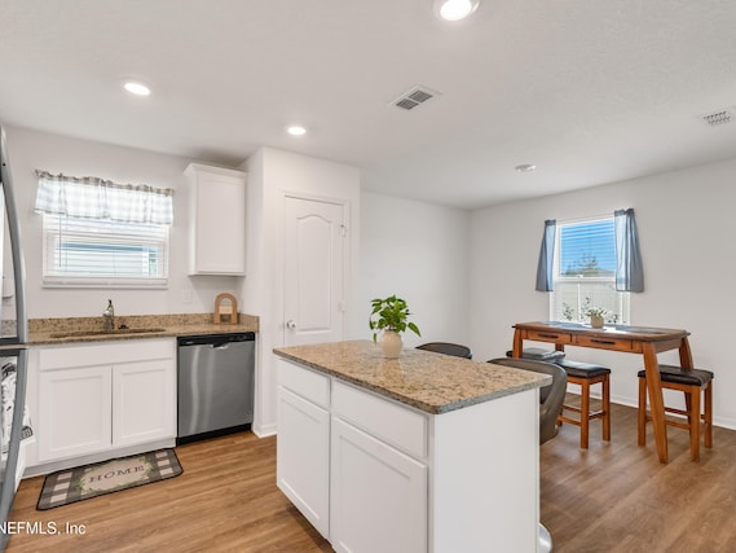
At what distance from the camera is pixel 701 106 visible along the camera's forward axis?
8.57ft

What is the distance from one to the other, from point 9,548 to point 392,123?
3307 mm

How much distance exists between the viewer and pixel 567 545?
6.42 ft

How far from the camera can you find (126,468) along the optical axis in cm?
267

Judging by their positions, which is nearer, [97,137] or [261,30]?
[261,30]

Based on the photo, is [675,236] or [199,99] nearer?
[199,99]

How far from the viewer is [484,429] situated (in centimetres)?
145

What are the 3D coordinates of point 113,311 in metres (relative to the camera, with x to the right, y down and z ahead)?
(-2.12, 0.29, 3.18)

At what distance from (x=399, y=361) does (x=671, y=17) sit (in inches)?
78.1

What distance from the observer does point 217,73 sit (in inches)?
86.8

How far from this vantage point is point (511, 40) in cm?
193

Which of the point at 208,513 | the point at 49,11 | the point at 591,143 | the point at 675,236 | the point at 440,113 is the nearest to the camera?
the point at 49,11

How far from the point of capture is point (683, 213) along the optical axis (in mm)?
3978

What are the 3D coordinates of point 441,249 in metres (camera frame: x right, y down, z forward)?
(1.10, -0.41, 5.86)

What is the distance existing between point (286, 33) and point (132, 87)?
1139 mm

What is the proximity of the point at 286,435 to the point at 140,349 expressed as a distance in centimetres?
145

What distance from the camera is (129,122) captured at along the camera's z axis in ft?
9.33

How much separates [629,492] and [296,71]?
10.6ft

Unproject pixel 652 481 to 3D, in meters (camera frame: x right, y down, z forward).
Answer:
(1.87, 1.34, 2.61)

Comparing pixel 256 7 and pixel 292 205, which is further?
pixel 292 205

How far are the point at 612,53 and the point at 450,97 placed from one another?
2.86ft

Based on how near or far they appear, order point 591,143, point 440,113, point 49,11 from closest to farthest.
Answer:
point 49,11 < point 440,113 < point 591,143

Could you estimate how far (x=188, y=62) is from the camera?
2.10 metres
